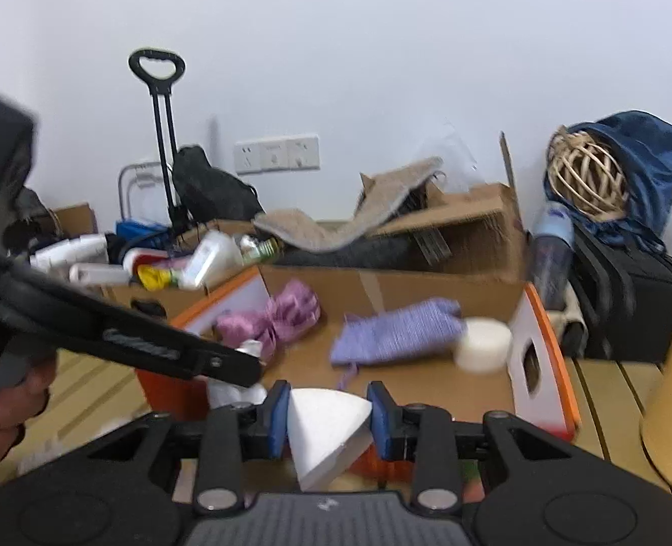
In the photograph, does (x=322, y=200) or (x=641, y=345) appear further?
(x=322, y=200)

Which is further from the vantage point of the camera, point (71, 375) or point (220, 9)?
point (220, 9)

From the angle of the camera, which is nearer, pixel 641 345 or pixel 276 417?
pixel 276 417

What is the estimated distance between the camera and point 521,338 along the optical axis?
0.323 meters

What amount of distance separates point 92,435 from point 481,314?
1.357ft

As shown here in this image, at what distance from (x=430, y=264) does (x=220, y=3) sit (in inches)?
38.36

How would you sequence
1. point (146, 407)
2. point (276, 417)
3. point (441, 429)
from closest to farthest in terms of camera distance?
point (441, 429) < point (276, 417) < point (146, 407)

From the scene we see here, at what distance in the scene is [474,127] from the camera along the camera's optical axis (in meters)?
0.802

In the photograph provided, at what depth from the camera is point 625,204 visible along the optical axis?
581mm

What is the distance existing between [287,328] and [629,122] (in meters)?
0.778

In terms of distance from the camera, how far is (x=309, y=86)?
892 mm

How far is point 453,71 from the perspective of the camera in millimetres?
772

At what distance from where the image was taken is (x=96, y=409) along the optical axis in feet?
1.004

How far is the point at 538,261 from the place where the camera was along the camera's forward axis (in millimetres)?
478

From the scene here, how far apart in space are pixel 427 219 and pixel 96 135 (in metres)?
1.281

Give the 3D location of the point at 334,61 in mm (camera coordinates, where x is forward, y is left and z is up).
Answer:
(850, 2, 541)

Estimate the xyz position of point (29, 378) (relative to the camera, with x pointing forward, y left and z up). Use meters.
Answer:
(0.114, 0.129, -0.041)

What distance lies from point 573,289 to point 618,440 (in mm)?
272

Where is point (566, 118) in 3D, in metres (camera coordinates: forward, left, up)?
(0.716, -0.547, 0.378)

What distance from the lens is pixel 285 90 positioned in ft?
3.000

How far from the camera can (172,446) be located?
7.9 cm

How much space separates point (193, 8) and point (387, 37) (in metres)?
0.616

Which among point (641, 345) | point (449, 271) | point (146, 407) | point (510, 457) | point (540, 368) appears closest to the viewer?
point (510, 457)
